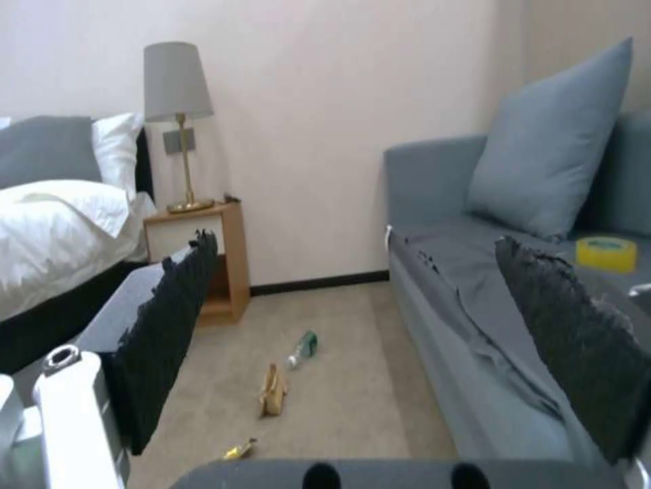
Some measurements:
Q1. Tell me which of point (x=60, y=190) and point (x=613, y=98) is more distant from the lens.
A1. Point (x=60, y=190).

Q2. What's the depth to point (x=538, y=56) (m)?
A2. Approximately 1.66 m.

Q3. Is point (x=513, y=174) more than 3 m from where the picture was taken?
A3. No.

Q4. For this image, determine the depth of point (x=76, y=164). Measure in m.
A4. Approximately 1.47 m.

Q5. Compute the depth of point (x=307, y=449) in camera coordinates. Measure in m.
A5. Approximately 0.90 m.

